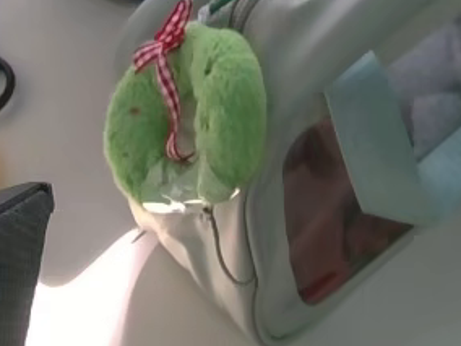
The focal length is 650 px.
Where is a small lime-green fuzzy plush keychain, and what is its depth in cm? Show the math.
Location: (200, 67)
Edge pixels: (134, 200), (246, 40)
Span in pixels = sqrt((246 - 134)**2 + (200 - 40)**2) = 195 px
Physical span ~ 6.1 cm
Depth = focal length * physical span / span in pixels = 650 * 6.1 / 195 = 20.3 cm
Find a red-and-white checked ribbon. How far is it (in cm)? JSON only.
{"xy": [153, 52], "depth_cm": 20.1}
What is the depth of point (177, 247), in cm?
28.6
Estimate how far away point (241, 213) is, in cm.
21.6
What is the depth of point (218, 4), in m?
0.208
